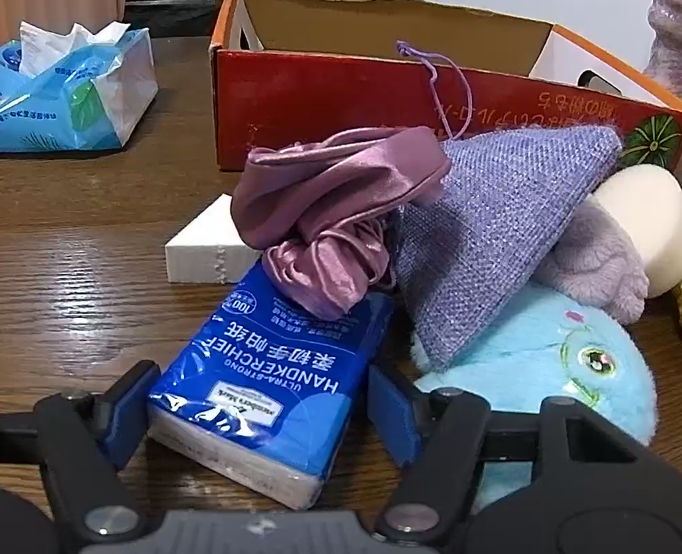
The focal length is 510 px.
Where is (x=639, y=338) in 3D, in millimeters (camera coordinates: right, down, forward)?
(141, 30, 211)

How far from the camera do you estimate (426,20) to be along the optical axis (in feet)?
1.434

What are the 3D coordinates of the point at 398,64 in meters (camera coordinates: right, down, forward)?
(0.031, -0.105, 0.241)

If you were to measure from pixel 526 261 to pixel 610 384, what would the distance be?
0.046 m

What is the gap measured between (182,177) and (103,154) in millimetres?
59

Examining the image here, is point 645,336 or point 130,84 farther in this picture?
point 130,84

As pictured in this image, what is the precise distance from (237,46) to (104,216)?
5.83 inches

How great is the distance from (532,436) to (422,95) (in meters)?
0.201

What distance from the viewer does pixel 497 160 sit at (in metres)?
0.169

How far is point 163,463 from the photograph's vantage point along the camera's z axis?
0.142 metres

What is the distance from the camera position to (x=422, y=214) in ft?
0.601

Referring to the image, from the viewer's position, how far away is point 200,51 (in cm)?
44.9

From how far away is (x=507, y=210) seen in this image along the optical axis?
15.7 cm

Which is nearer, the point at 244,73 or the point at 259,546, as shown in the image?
the point at 259,546

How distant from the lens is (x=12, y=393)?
0.148 metres

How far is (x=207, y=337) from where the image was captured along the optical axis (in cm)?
15.3

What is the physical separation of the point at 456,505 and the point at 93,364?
5.60 inches

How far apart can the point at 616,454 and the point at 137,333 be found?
160mm

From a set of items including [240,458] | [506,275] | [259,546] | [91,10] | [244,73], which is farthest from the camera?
[91,10]

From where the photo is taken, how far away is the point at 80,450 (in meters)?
0.075

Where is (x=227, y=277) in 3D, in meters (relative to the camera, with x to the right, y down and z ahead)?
(-0.045, 0.000, 0.203)

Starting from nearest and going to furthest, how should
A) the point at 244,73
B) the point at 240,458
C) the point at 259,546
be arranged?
the point at 259,546 → the point at 240,458 → the point at 244,73

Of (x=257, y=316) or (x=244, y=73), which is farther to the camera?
(x=244, y=73)
